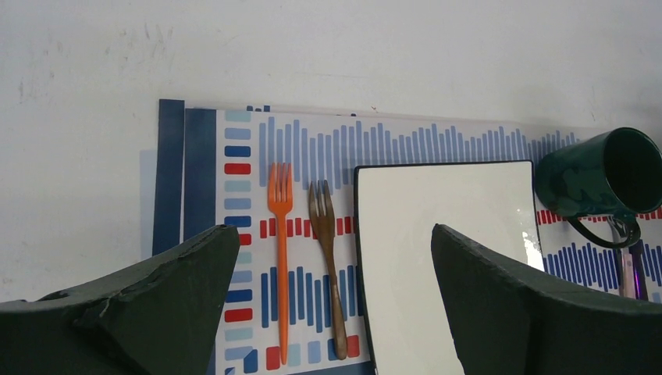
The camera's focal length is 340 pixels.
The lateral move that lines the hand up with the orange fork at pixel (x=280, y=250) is 5 centimetres left.
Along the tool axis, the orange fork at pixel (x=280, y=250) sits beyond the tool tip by 8 centimetres.
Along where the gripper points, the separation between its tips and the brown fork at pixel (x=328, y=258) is 7 centimetres.
